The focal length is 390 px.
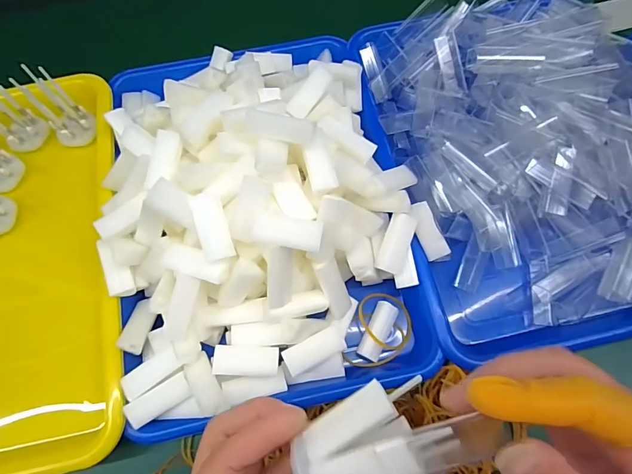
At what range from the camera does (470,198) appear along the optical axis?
32.9 centimetres

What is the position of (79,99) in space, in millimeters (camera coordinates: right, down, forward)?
(-221, -128, 368)

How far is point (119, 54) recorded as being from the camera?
1.37 metres

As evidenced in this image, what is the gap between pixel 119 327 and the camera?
0.29 m

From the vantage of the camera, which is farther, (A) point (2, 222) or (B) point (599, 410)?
(A) point (2, 222)

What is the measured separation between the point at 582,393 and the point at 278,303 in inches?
6.95

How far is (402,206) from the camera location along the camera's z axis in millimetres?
293

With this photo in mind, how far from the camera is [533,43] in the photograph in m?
0.35

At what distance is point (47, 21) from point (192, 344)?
53.23 inches

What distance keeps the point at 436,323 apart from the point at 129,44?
1527 mm

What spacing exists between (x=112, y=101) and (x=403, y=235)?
0.30m

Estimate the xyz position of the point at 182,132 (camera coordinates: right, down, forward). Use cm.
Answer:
(-9.7, -7.5, 28.5)

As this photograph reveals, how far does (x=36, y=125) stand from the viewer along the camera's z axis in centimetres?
37.5

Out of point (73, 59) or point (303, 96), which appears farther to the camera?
point (73, 59)

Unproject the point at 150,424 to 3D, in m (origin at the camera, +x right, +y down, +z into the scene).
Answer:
(-0.115, 0.131, 0.275)

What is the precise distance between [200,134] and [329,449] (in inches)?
8.82

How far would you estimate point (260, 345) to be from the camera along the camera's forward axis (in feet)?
0.95

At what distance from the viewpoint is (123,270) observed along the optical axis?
0.29 metres

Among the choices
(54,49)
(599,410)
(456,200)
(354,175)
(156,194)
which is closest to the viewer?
(599,410)

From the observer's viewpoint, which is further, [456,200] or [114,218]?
[456,200]

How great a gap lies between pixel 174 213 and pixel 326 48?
243 millimetres

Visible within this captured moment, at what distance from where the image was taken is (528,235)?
32.6 centimetres

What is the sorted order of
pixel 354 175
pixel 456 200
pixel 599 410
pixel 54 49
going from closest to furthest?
pixel 599 410 < pixel 354 175 < pixel 456 200 < pixel 54 49
